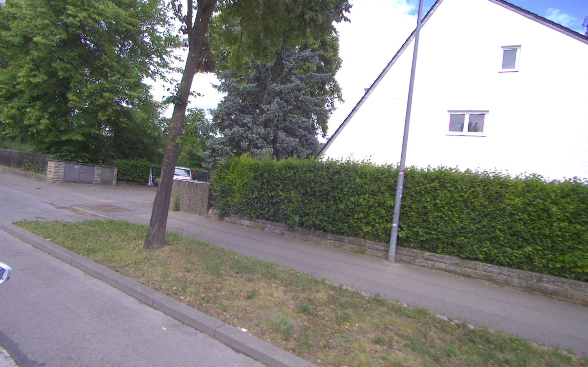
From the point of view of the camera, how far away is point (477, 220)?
6.04 metres

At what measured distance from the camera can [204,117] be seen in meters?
27.3

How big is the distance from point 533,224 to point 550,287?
1.09m

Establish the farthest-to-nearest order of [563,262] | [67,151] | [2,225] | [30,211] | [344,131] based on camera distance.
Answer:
[67,151] → [344,131] → [30,211] → [2,225] → [563,262]

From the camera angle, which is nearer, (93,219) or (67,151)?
(93,219)

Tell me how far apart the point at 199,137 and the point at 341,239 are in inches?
854

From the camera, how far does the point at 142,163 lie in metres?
21.0

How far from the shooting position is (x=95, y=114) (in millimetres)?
20992

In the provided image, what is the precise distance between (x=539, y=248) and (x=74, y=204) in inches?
520

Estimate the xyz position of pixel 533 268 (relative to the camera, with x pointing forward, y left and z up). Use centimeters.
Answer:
(560, -443, -137)

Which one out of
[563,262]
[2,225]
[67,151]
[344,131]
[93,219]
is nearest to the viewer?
[563,262]

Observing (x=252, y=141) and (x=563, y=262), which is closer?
(x=563, y=262)

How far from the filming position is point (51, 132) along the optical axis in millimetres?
16912

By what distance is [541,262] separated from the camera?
18.1 ft

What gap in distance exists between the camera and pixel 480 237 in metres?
6.00

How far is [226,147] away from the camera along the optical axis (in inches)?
667

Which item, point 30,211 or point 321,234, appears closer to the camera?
point 321,234

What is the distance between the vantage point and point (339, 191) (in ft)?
24.9

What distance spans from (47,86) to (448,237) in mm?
20137

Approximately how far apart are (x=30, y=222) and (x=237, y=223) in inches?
191

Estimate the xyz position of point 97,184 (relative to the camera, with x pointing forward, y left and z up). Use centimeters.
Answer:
(1806, 1183, 40)

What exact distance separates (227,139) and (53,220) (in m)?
10.1

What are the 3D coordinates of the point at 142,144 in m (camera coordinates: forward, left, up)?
(21.95, 11.07, 3.32)
